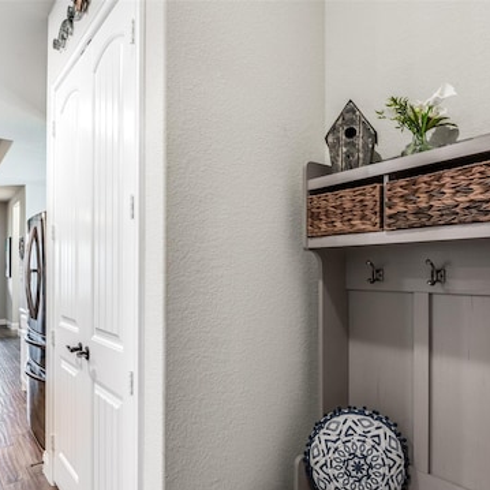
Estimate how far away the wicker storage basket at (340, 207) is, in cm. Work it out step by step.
Edges: (306, 213), (382, 205)
True size: about 25.2 cm
Apparent size = sqrt((382 - 306)^2 + (213 - 205)^2) = 76 px
Focal length: about 420 px
Distance from the camera = focal length * true size / apparent size = 420 * 25.2 / 76 = 139.3 cm
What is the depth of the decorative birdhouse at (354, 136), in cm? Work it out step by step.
Edges: (350, 99), (350, 169)
True size: about 23.8 cm
Apparent size = 169 - 99 = 70 px
Distance from the camera = focal length * true size / apparent size = 420 * 23.8 / 70 = 142.8 cm
